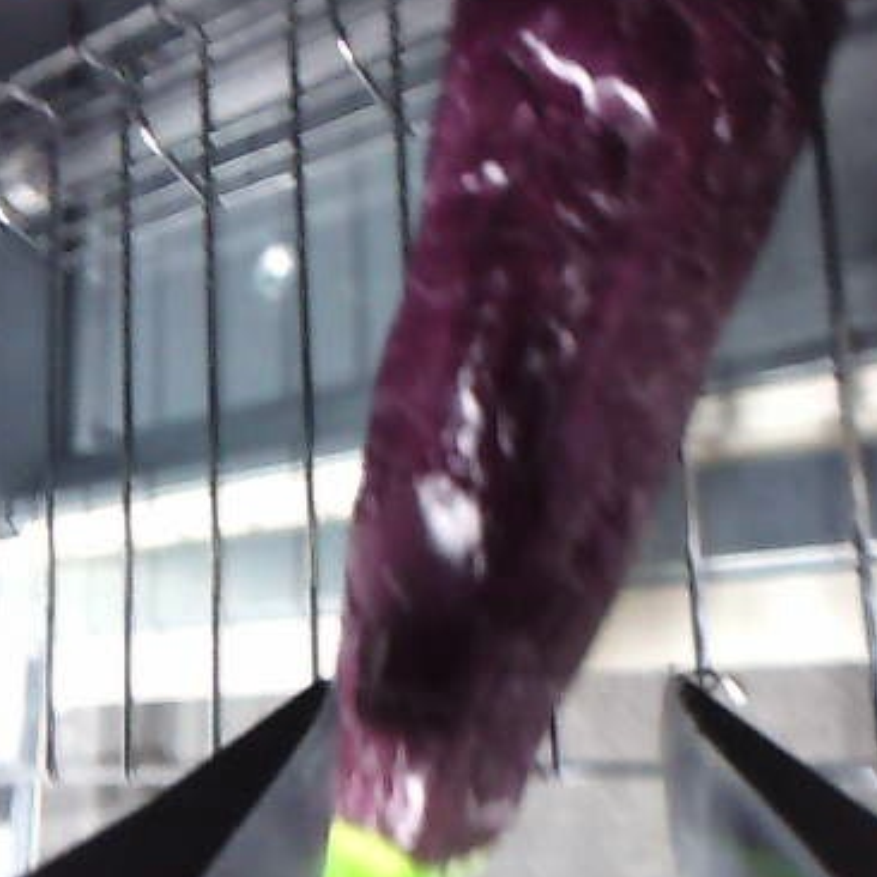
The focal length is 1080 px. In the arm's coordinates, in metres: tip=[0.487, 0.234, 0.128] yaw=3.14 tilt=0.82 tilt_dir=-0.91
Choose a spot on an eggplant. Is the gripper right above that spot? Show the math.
Eggplant: pixel (628, 106)
Going straight down, the gripper lands at: (507, 706)
Error right in the image: about 0.028 m
Error up in the image: about 0.061 m
Image right, in the arm's axes = (cos(yaw), sin(yaw)) = (cos(3.14), sin(3.14)) = (-1.000, 0.002)
Image up, in the arm's axes = (-sin(yaw), cos(yaw)) = (-0.002, -1.000)
Move = error right * image right + error up * image up = 0.028 * (-1.000, 0.002) + 0.061 * (-0.002, -1.000) = (-0.028, -0.061) m
New position = tip + move = (0.487, 0.234) + (-0.028, -0.061) = (0.459, 0.173) m
Length of the move = sqrt((-0.028)^2 + (-0.061)^2) = 0.067 m
Lined up (within 0.02 m)? 0.067 >= 0.02, so no
